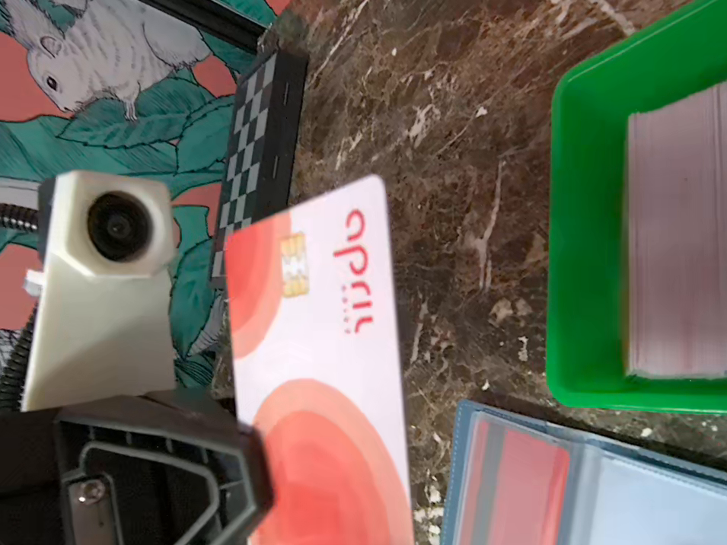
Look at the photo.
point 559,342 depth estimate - 20.2 cm
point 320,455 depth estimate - 9.6 cm
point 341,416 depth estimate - 9.2 cm
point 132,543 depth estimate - 12.7 cm
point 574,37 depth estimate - 28.0 cm
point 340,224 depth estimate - 9.2 cm
